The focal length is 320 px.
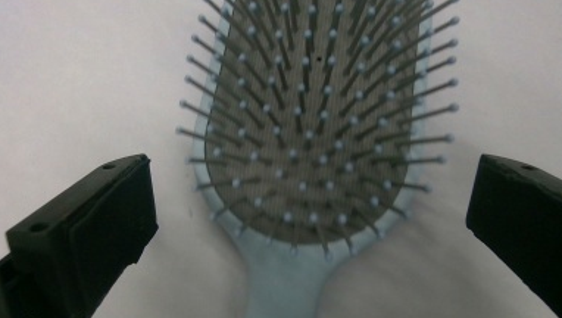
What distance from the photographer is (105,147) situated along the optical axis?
0.121 metres

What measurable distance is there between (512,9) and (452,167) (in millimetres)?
68

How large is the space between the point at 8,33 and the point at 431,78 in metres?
0.171

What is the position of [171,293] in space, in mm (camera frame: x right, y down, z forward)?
(-38, 47, 111)

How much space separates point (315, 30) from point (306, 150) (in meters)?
0.036

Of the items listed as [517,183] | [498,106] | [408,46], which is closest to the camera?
[517,183]

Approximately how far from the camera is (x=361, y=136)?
0.318ft

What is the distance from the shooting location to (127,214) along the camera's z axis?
7.4cm

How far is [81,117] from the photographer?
0.124m

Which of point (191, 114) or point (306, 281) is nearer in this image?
point (306, 281)

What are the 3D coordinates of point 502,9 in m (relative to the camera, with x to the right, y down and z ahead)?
(0.086, -0.058, 0.122)

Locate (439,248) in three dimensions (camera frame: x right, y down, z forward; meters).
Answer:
(0.054, 0.031, 0.109)

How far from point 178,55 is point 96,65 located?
0.110ft

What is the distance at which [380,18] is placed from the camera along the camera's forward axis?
9.1 cm

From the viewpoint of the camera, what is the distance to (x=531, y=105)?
0.116 metres

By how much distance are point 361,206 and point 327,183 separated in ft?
0.056

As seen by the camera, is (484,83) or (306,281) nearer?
(306,281)

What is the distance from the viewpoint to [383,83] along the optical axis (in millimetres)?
99

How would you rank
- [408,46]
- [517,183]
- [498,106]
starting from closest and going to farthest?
[517,183], [408,46], [498,106]

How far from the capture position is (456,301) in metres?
0.106

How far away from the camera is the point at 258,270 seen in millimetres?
83

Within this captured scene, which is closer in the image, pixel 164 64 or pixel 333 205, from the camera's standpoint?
pixel 333 205

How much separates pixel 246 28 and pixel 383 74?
0.141 ft
